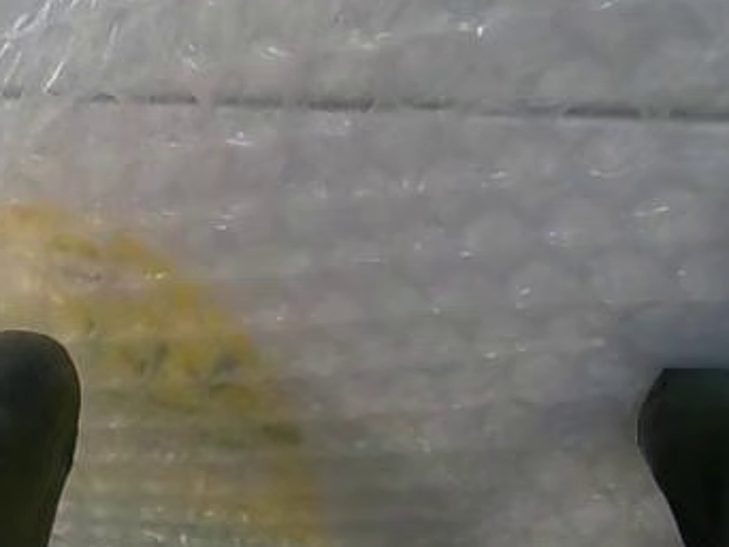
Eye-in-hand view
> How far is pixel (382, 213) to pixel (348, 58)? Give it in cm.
1.9 centimeters
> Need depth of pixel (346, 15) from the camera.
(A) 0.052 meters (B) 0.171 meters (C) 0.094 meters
C
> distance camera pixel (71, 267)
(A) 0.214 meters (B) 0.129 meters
B
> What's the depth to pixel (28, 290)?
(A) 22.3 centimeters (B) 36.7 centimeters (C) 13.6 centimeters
C
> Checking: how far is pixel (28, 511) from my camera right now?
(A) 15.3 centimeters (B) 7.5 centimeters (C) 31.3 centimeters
B
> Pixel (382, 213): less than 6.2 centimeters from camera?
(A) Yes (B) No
B
